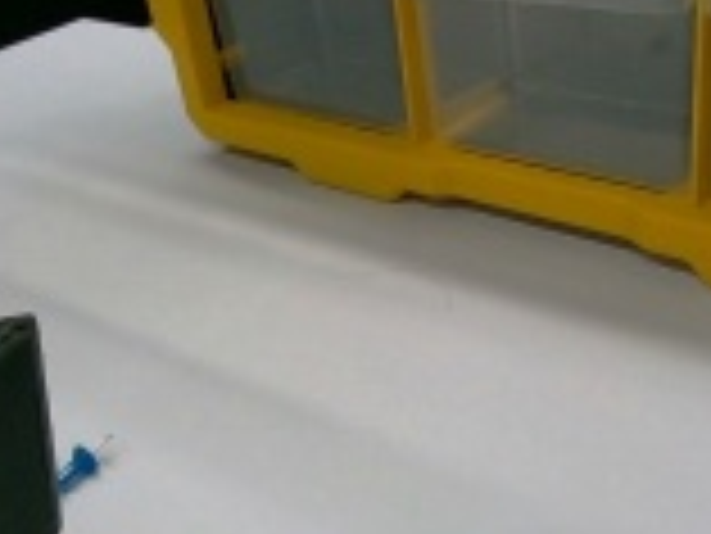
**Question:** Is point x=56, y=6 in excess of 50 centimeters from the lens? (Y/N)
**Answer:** Y.

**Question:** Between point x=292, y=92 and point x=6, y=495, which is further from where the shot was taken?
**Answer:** Point x=292, y=92.

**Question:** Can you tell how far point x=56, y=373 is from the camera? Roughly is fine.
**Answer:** 34 centimeters.

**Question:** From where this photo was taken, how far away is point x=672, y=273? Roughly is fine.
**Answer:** 33 centimeters.

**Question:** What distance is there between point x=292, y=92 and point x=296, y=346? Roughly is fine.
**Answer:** 16 centimeters.

